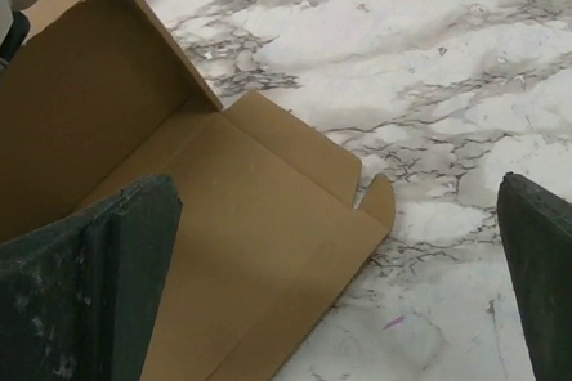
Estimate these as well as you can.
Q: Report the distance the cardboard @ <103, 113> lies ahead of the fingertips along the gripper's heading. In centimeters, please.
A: 14.9 centimeters
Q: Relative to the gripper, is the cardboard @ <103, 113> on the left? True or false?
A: True
